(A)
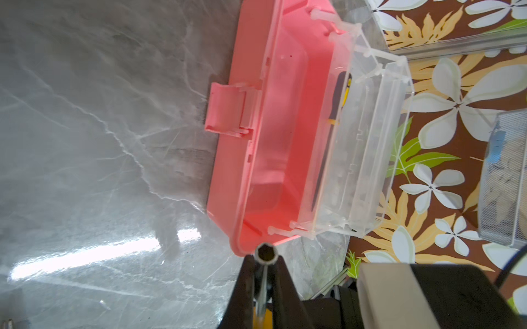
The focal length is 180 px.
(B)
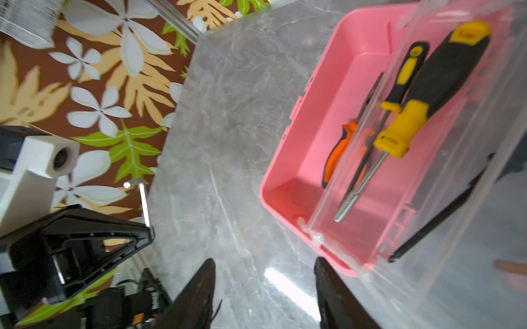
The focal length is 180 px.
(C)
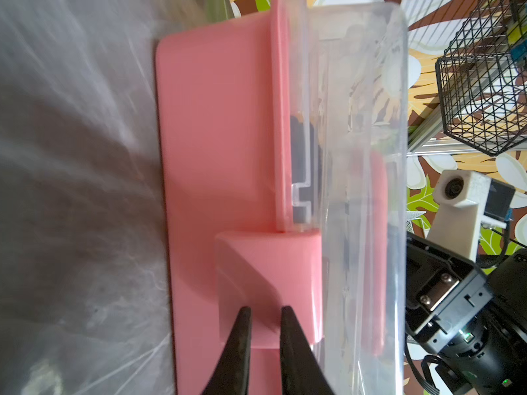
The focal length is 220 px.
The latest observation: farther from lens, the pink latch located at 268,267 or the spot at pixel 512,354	The spot at pixel 512,354
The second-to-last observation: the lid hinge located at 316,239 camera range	0.180 m
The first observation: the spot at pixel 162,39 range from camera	0.164 m
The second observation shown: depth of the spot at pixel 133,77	0.607 m
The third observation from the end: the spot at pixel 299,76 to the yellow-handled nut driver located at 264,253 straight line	0.275 m
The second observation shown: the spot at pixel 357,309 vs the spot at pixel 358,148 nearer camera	The spot at pixel 357,309
